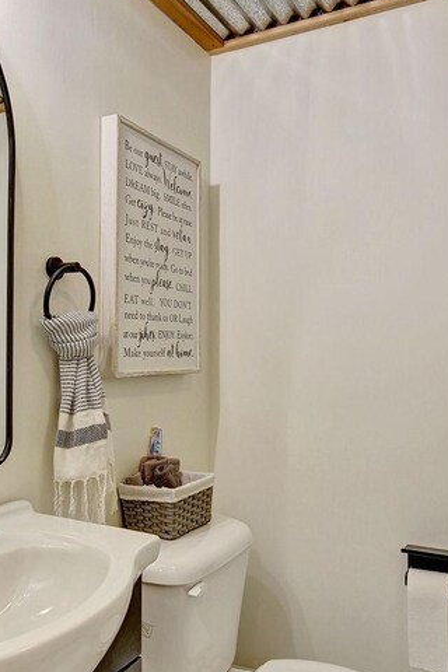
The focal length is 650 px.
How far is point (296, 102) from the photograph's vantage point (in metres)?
2.10

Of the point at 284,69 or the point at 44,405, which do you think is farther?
the point at 284,69

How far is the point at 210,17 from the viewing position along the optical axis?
204cm

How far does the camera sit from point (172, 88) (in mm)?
1979

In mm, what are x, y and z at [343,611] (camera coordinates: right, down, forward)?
(356, 830, 1998)

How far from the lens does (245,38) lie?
216cm

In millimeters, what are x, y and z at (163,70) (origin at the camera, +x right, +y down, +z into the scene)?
(-184, -786, 1927)

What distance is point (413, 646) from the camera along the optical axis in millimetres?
1784

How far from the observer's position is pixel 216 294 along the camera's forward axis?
2.21 m

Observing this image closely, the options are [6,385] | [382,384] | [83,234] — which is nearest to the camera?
[6,385]

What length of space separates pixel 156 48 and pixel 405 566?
5.46 ft

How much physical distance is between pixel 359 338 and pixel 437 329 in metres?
0.22

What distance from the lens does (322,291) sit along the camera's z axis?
80.8 inches

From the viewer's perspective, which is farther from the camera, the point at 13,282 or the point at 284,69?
the point at 284,69

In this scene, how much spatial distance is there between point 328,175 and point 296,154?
13cm

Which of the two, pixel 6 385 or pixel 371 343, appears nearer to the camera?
pixel 6 385

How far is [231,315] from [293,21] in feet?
3.13

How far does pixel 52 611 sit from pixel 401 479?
1196 mm

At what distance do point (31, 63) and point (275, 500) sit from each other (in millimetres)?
1442

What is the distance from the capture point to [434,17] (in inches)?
76.3

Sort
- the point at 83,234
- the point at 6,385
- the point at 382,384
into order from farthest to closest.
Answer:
the point at 382,384
the point at 83,234
the point at 6,385

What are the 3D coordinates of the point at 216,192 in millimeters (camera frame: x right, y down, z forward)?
(-31, -485, 2212)

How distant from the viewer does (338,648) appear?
2006 mm
